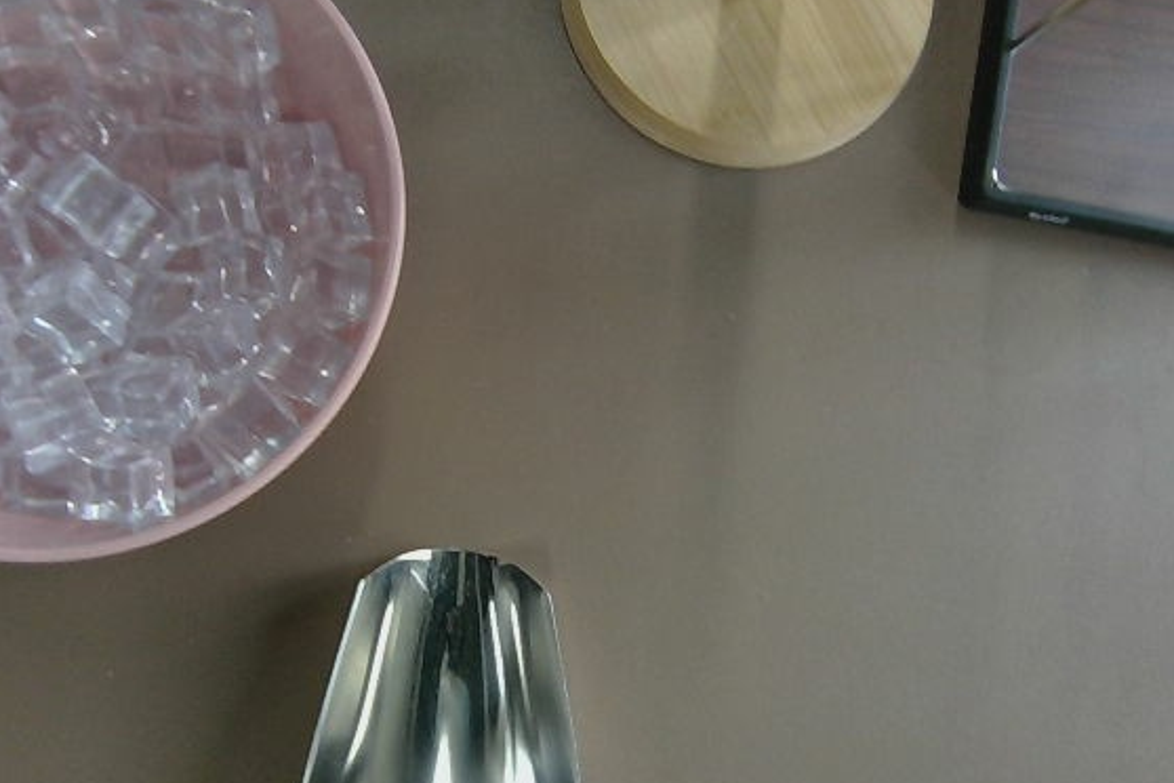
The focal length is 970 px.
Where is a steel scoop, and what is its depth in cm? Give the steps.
Pixel: (438, 767)
Edges: (308, 757), (575, 757)
Size in the image = 575 − 308 = 267 px
True size ≈ 9.3 cm
Depth = focal length × true size / size in the image = 970 × 9.3 / 267 = 33.8 cm
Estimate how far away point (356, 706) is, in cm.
34.2
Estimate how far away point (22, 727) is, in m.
0.36
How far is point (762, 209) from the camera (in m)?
0.39
